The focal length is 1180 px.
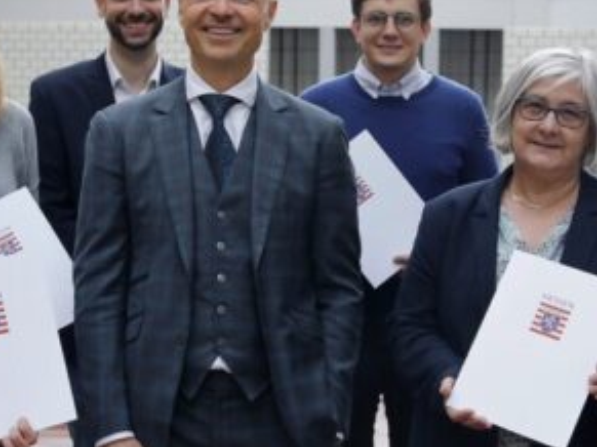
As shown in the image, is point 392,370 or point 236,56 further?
point 392,370

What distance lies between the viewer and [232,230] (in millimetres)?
2095

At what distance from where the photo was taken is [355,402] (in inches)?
113

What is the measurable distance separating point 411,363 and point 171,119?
2.03 ft

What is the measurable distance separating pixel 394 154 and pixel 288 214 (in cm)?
81

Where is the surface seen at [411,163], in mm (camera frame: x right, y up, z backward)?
(275, 147, -2869)

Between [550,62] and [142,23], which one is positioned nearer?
[550,62]

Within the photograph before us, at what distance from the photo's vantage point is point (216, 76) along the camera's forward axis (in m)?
2.15

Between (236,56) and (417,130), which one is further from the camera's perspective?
(417,130)

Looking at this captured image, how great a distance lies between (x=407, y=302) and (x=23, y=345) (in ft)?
2.30

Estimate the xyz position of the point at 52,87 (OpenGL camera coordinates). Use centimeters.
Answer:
(-58, 32, -284)

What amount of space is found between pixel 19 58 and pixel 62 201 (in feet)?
30.4

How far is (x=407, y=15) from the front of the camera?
2869 millimetres

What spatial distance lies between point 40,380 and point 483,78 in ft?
37.2

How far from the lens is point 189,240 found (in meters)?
2.08

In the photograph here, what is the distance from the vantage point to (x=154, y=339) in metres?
2.06

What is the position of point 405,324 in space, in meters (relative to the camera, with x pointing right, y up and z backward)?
(0.20, -0.19, -2.22)

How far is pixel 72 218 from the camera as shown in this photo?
2824 millimetres

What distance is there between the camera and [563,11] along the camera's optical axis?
495 inches

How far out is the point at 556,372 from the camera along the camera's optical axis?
2.02 meters

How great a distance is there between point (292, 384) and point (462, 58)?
11247 millimetres
